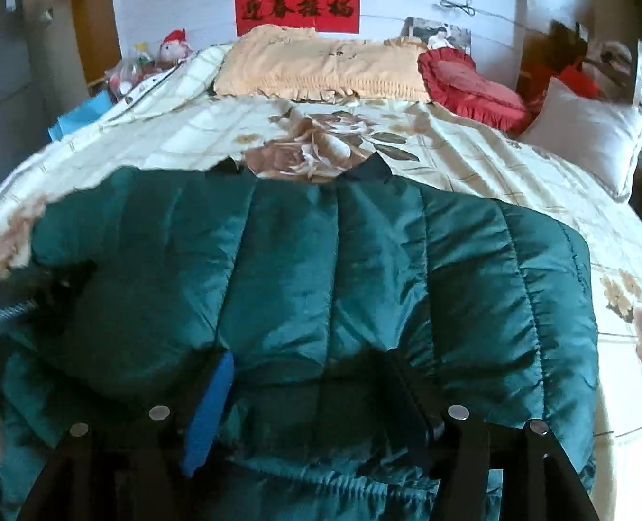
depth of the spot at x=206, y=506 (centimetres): 8
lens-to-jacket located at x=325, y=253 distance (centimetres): 14
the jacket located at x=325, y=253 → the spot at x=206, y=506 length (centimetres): 13
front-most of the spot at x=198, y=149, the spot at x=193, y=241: spot at x=193, y=241
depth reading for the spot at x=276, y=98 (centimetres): 75
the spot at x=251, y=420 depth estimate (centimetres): 10
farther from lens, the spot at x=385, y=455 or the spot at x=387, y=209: spot at x=387, y=209
